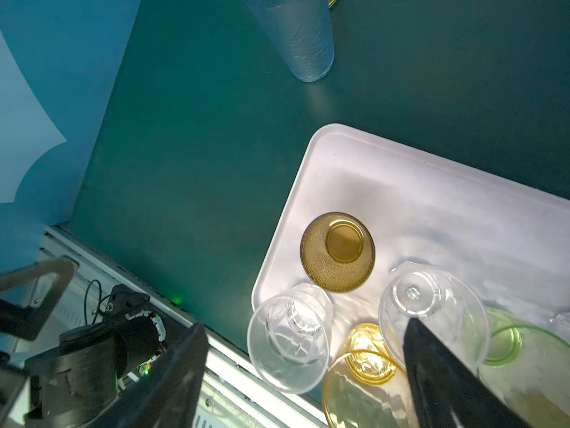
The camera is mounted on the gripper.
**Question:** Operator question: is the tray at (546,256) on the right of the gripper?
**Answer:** yep

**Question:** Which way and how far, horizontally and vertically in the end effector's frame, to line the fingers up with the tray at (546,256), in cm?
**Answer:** right by 26.0cm, down by 7.8cm

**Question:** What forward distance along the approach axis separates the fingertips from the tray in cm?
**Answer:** 13.3cm

